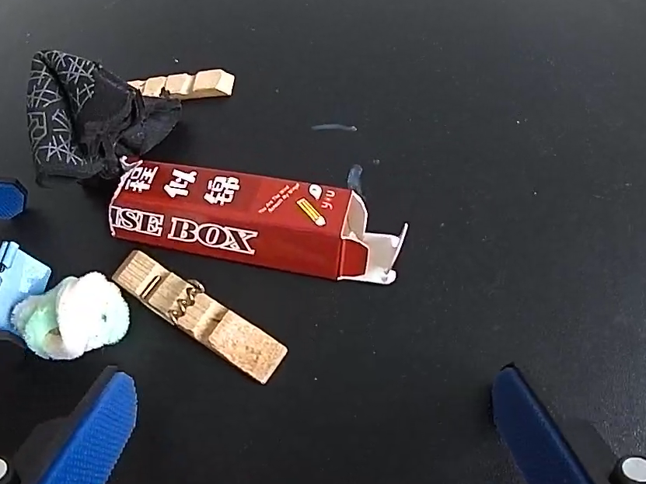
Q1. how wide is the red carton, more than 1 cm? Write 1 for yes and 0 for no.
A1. 1

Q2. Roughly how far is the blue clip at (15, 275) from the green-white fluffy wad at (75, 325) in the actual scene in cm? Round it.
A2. 4

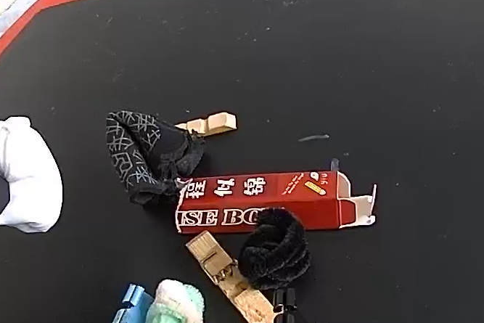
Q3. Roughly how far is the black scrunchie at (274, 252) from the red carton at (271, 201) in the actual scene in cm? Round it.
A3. 3

